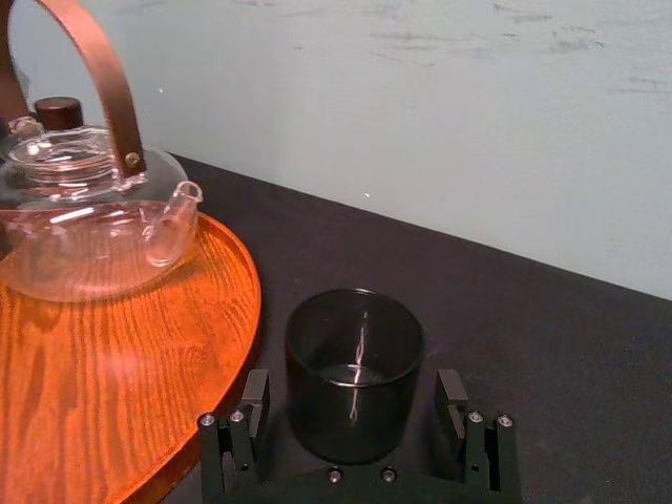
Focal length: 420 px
For this image, determine the depth of the surface at 425,181. (in metres) Just the number. 0.393
Distance, the surface at 474,322 to the surface at 425,181 (metres)? Just the number. 0.155
Of the surface at 496,296 and the surface at 521,389, which has the smaller depth? surface at 521,389
How far is the surface at 19,173 from the surface at 496,296 (metres)? Just the number. 0.341
what depth is the surface at 613,169 at
(in metres) Just the number. 0.315
From this vantage point, how far off is the surface at 474,322 (metres)? Just the number. 0.296
Can you tell me which is farther away, the surface at 17,475 or the surface at 19,173? surface at 19,173
